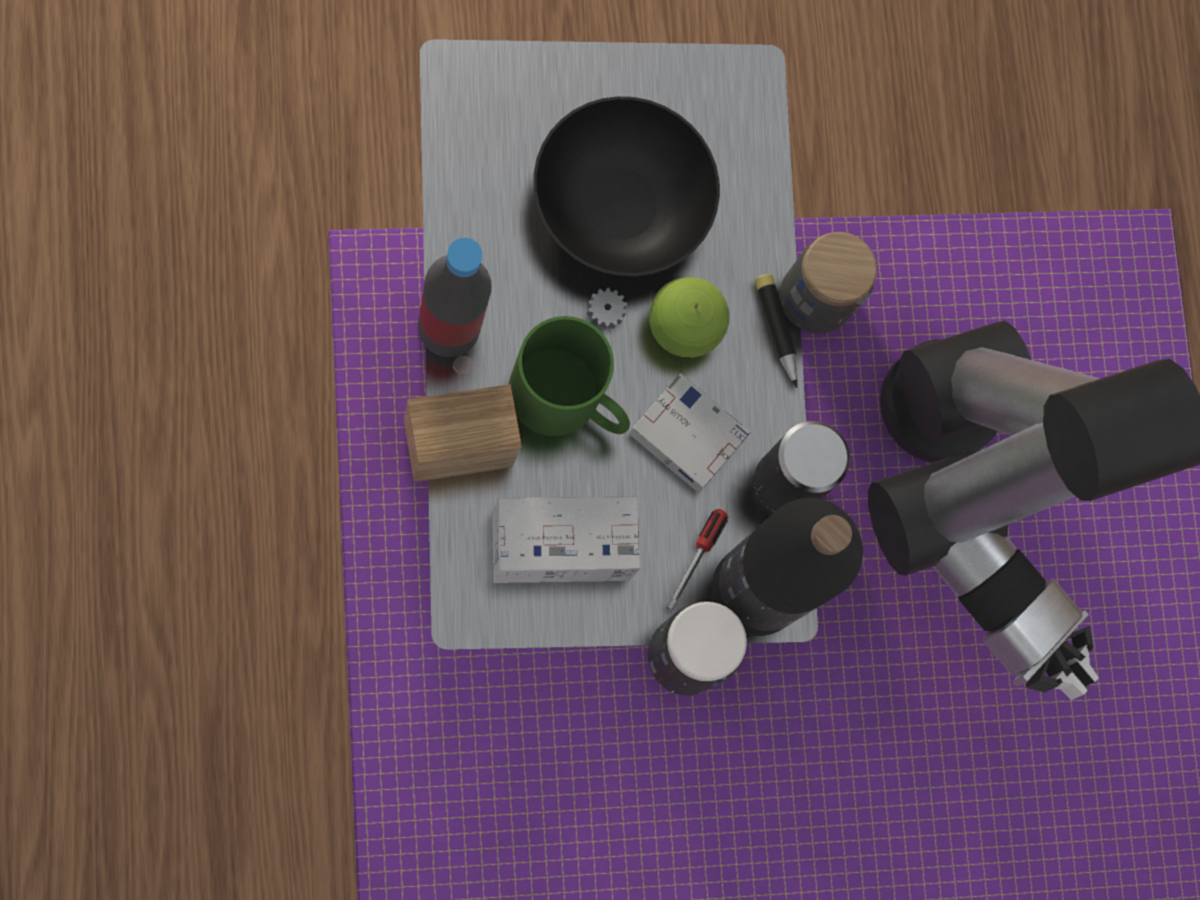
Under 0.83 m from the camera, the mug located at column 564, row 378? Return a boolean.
false

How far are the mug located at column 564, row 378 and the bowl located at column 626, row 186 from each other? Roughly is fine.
0.2 m

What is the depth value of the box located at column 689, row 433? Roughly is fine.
2.0 m

